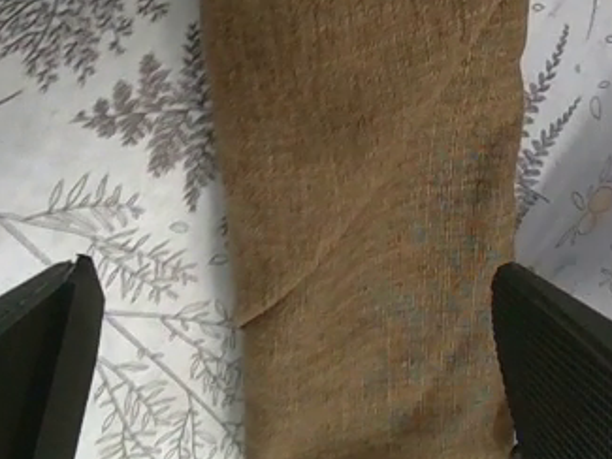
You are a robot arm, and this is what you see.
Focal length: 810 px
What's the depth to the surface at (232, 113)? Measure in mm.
approx. 183 mm
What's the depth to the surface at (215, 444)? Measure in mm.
approx. 250 mm
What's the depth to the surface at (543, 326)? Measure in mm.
approx. 117 mm
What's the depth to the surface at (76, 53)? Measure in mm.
approx. 166 mm
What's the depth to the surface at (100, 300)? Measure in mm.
approx. 153 mm
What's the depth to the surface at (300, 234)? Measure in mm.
approx. 203 mm
